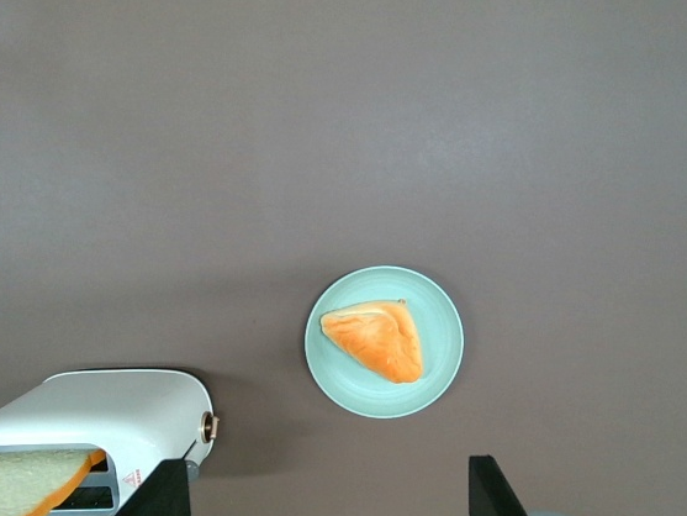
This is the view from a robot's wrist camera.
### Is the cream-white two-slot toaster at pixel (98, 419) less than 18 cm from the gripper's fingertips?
No

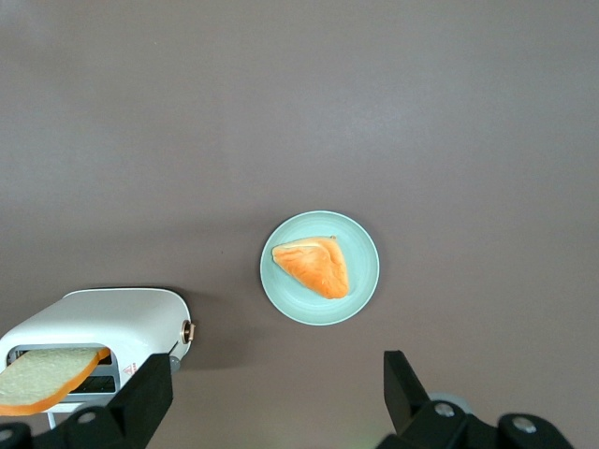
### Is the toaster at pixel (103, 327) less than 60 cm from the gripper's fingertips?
Yes

